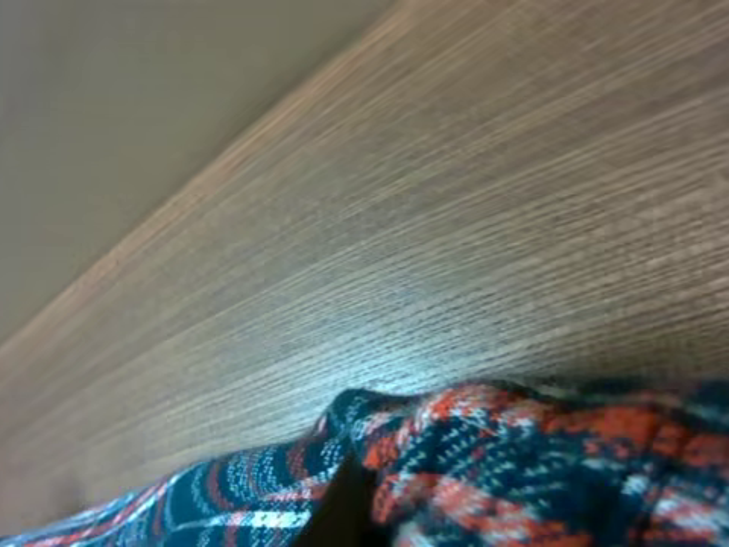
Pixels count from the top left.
[request] Does the point at (x=78, y=476) sit beyond the 20 cm mark from the camera? Return a boolean.
[reply] true
[request] Give the depth of the point at (x=617, y=41) relative to the camera.
[reply] approx. 15.9 cm
[request] Roughly how far is the point at (x=111, y=90) from the point at (x=78, y=476) in the actual scene?
[reply] approx. 28.7 cm
